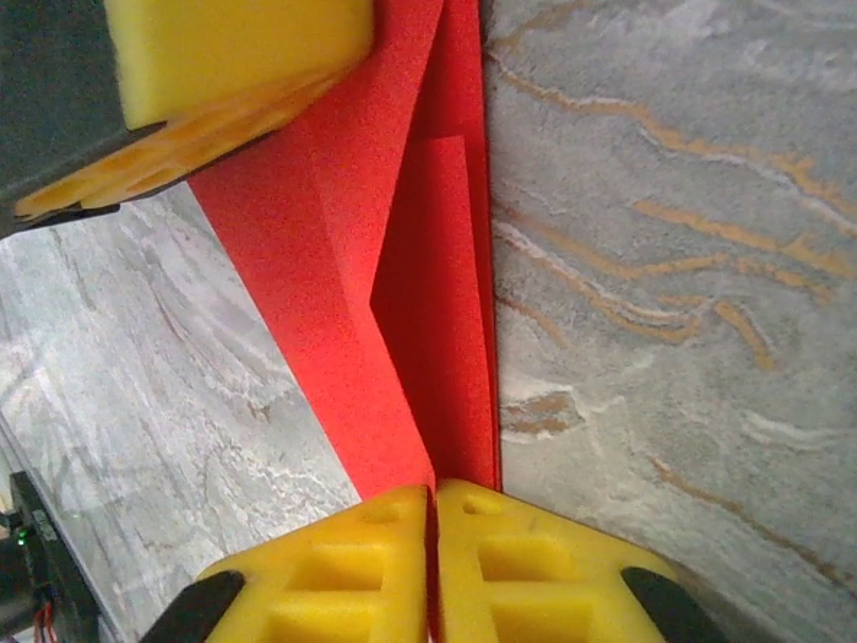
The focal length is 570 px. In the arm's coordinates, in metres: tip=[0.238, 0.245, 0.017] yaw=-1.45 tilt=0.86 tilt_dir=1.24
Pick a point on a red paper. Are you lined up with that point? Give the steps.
Red paper: pixel (358, 248)
Where the gripper would land, going straight down: (455, 500)
Offset right in the image ≈ -0.018 m
Offset up in the image ≈ 0.043 m
Image right, in the arm's axes = (cos(yaw), sin(yaw)) = (cos(-1.45), sin(-1.45)) = (0.121, -0.993)
Image up, in the arm's axes = (-sin(yaw), cos(yaw)) = (0.993, 0.121)
Move = offset right × image right + offset up × image up = -0.018 × (0.121, -0.993) + 0.043 × (0.993, 0.121) = (0.041, 0.023) m
Target = tip + move = (0.238, 0.245) + (0.041, 0.023) = (0.279, 0.268) m
Distance to move = √(0.041² + 0.023²) = 0.047 m
Lined up (within 0.02 m)? 0.047 ≥ 0.02, so no
